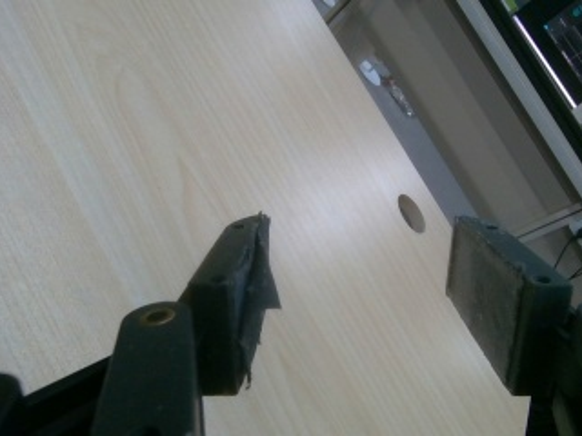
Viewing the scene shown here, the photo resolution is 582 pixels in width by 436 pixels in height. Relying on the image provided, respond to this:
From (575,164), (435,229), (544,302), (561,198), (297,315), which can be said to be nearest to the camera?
(544,302)

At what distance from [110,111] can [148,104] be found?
0.028m

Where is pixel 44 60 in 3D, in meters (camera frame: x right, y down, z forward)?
(-0.133, -0.086, 0.225)

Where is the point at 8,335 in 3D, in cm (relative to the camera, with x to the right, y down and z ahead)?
(-10.8, 4.5, 16.0)

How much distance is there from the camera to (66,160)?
207mm

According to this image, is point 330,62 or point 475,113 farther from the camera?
point 475,113

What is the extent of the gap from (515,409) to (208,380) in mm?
459

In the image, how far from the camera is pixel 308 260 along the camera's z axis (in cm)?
29.5

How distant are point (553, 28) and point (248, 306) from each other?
1154 millimetres

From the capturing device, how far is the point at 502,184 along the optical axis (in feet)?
3.082

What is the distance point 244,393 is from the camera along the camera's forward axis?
0.213 m

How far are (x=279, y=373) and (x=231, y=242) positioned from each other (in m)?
0.169

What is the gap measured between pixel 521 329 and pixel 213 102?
277mm

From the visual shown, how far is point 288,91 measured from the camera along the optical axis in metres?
0.385

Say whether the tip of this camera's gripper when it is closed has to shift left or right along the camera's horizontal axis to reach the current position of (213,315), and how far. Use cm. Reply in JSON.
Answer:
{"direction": "left", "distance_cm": 3.2}

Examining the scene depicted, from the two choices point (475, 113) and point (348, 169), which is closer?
point (348, 169)

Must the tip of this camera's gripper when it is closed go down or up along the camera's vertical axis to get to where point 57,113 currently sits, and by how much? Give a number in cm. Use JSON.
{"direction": "up", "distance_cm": 6.1}

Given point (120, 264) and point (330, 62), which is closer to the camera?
point (120, 264)

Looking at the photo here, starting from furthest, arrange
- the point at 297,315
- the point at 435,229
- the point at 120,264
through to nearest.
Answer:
the point at 435,229 > the point at 297,315 > the point at 120,264

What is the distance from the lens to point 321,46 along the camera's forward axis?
0.490 m

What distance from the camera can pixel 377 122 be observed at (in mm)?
502

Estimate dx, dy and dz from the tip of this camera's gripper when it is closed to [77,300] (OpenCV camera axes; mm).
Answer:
(-112, 30, 70)

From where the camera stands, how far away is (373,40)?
105.3 centimetres

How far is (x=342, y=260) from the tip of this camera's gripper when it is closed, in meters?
0.215

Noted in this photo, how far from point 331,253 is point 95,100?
7.58 inches

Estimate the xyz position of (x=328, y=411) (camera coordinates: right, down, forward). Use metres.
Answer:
(0.023, 0.120, 0.244)

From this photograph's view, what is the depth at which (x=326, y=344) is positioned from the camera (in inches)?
10.58
